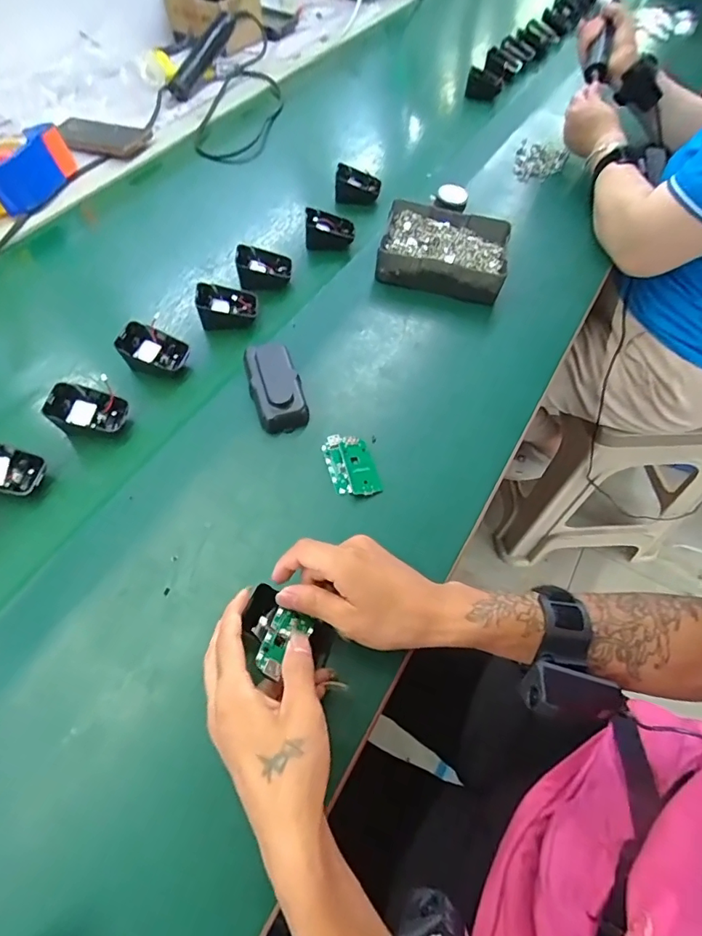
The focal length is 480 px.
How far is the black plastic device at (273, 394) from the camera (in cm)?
50.3
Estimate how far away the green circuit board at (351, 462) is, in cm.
46.8
